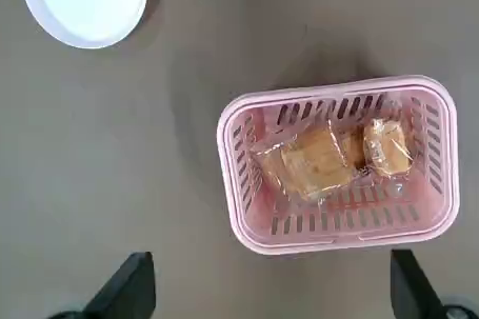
If the gripper moves 0.2 meters in the direction it points, is it still short of the basket at pixel column 337, row 163, or not? Reply YES or NO.
YES
Is the basket at pixel column 337, row 163 to your left, gripper-wise? Reply YES or NO.
NO
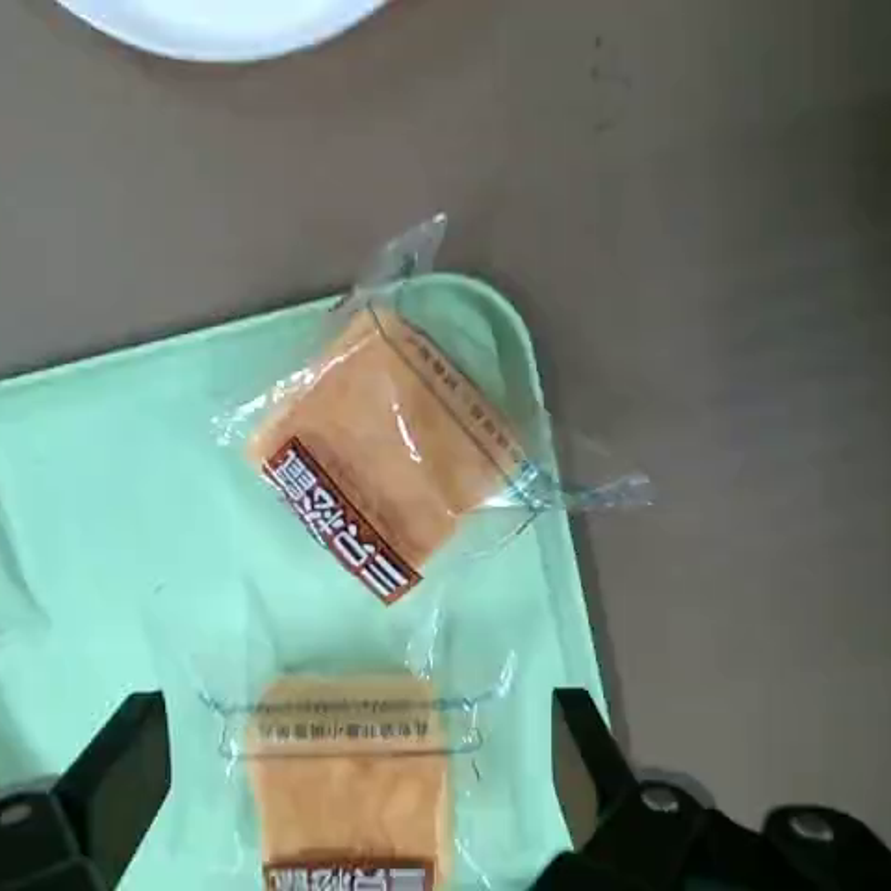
If the gripper moves 0.1 meters in the direction it points, is it still short of the corner pack at pixel column 387, row 472, or not? Reply YES or NO.
NO
